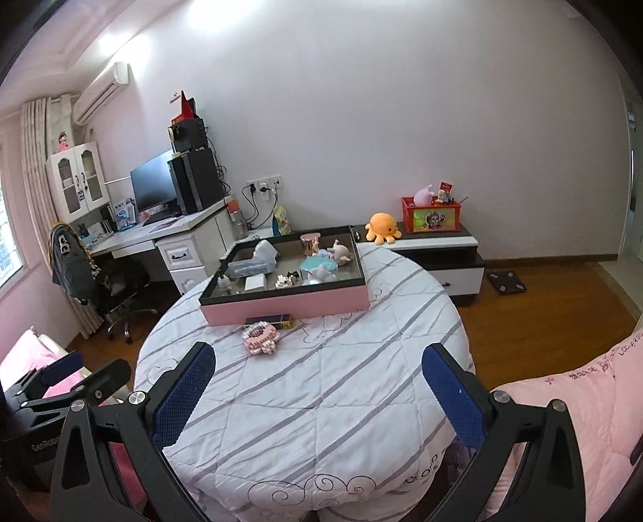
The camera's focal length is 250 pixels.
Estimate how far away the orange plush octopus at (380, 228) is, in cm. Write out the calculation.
Physical size ~ 17.9 cm
Edge pixels: (365, 228), (398, 228)
Size in the image = 398 - 365 = 33 px
Depth = focal length * physical size / size in the image = 250 * 17.9 / 33 = 135.6 cm
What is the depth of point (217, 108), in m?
1.269
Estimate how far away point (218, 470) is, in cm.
18.6
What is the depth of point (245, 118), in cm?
129.8
